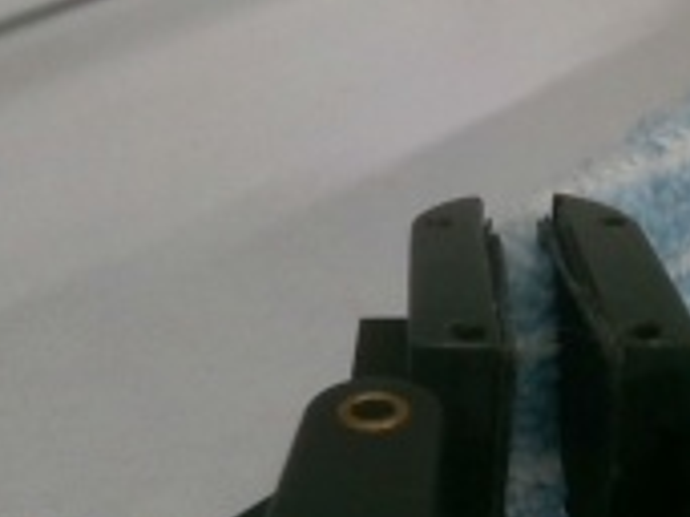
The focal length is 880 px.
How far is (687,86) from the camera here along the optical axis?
0.603ft

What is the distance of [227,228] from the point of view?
152 mm

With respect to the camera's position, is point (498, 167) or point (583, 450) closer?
point (583, 450)

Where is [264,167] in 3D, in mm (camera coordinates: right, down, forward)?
(-14, -16, 158)

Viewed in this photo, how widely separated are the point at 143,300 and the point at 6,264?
2.2 centimetres

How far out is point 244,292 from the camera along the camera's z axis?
147 millimetres

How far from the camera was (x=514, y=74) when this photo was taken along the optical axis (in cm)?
17.8

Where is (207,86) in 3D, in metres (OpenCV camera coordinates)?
(-0.025, -0.032, 0.164)

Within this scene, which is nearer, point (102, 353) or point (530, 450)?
point (530, 450)

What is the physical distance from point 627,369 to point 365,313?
0.257 feet

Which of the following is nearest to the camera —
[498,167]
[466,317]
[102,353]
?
[466,317]

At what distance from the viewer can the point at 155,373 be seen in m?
0.139

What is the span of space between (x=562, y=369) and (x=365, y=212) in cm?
7.1

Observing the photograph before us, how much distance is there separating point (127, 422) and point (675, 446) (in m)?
0.087

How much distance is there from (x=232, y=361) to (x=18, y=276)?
0.036 m

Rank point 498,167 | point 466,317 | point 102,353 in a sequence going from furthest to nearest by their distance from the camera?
point 498,167 → point 102,353 → point 466,317

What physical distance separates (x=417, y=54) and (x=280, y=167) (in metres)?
0.040

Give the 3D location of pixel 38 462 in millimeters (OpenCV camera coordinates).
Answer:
(-43, 29, 131)

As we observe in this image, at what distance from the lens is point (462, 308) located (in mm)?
84

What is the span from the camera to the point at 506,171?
0.166m

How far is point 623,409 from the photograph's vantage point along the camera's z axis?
2.90 inches

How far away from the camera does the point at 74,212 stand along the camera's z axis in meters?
0.149
